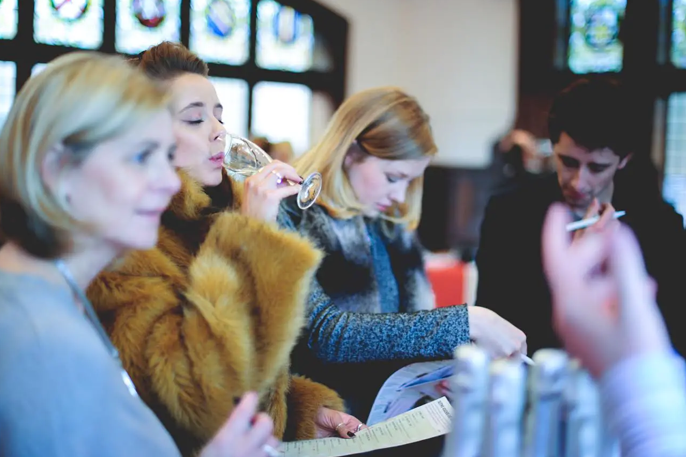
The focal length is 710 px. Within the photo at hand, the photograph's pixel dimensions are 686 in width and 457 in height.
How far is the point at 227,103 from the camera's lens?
6856mm

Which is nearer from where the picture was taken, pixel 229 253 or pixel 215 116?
pixel 229 253

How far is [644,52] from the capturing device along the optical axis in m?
6.09

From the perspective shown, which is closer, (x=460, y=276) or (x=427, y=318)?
(x=427, y=318)

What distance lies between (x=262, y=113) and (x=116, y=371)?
6246 millimetres

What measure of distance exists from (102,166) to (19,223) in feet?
0.46

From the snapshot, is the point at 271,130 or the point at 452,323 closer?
the point at 452,323

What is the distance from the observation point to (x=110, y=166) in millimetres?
1010

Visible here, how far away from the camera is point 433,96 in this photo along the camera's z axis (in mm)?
7309

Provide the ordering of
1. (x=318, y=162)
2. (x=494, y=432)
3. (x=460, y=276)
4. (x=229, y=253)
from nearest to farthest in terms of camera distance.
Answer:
(x=494, y=432), (x=229, y=253), (x=318, y=162), (x=460, y=276)

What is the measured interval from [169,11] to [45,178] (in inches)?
231

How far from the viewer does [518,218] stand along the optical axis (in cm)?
226

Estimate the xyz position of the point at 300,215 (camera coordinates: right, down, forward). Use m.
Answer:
(-0.11, -0.03, 1.90)

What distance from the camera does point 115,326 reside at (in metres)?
1.24

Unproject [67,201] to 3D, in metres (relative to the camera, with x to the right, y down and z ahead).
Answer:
(-0.39, -0.04, 1.01)

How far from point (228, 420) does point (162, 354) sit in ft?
0.66

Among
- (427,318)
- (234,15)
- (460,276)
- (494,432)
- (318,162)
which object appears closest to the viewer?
(494,432)

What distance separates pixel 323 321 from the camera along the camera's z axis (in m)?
1.62

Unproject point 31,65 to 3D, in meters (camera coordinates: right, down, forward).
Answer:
(-2.57, -1.35, 5.92)

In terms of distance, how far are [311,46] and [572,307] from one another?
269 inches

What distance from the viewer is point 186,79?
5.44 feet

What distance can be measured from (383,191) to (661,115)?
5011 mm

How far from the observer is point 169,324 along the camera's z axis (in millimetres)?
1244
